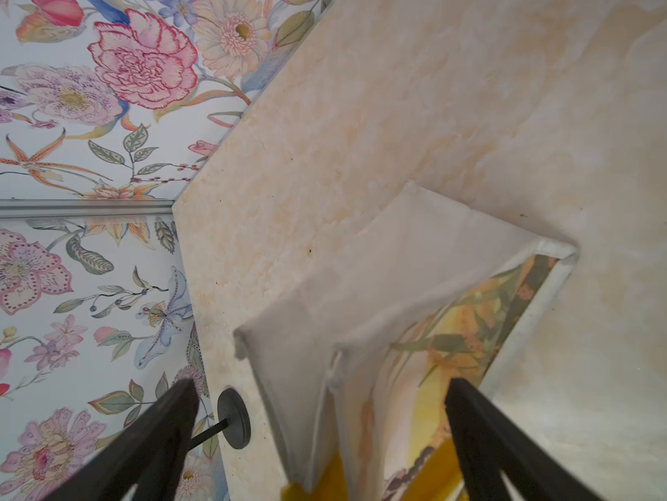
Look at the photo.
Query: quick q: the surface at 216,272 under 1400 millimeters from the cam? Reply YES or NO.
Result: YES.
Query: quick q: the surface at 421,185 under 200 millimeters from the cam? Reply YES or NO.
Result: NO.
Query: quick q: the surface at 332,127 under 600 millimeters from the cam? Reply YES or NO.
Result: YES.
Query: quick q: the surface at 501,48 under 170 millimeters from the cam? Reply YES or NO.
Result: NO.
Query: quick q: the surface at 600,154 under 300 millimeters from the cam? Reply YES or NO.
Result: YES.
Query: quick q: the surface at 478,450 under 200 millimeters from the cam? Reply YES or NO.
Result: YES.
